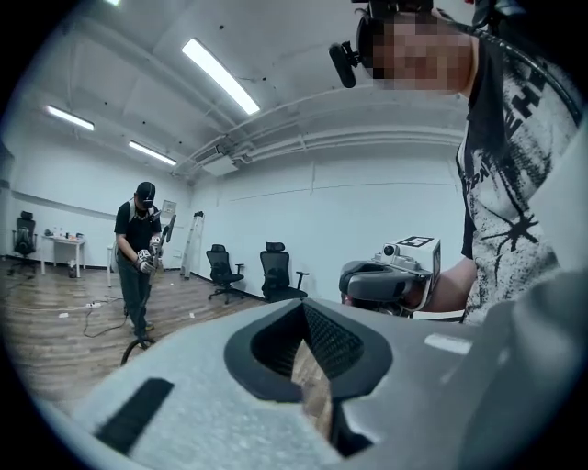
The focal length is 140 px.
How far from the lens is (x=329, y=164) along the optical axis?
2.43m

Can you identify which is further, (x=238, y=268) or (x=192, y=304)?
(x=238, y=268)

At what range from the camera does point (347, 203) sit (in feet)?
7.22

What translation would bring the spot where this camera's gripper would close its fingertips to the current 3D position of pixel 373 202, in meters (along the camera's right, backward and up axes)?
(1.223, -1.920, 0.530)

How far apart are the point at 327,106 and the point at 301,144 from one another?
106.4 centimetres

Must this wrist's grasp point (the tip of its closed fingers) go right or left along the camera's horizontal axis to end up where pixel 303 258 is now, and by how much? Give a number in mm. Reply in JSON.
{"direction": "right", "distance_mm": 117}

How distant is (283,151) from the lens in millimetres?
2297

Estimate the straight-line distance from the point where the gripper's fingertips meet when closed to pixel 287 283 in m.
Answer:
2.27

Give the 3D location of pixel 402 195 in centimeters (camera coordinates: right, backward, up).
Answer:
(168.3, -184.7, 57.4)

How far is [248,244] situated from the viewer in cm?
292.6

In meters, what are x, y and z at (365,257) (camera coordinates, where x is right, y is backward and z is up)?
(1.053, -1.982, -0.390)

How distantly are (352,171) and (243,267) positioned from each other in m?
2.94

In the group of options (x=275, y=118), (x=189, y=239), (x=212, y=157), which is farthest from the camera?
(x=189, y=239)

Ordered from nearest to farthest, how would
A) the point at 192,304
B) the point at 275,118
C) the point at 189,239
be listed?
the point at 192,304 < the point at 275,118 < the point at 189,239

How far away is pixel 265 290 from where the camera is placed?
1.95 m

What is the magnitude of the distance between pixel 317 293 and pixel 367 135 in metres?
2.64

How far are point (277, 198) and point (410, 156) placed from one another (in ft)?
8.60

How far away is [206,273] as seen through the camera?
3.48 m

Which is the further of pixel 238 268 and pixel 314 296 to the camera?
pixel 238 268

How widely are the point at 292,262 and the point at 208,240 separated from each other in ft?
8.96

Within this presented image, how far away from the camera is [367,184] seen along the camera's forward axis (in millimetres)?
2104

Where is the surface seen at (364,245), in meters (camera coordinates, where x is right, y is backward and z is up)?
(1.045, -2.009, -0.207)

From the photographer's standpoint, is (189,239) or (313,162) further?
(189,239)

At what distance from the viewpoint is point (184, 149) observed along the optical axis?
291.1 centimetres

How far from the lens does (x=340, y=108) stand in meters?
1.97

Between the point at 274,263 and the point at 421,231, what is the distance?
2349 mm

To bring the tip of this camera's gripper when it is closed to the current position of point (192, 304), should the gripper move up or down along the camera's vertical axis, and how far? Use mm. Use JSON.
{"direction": "down", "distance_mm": 1223}
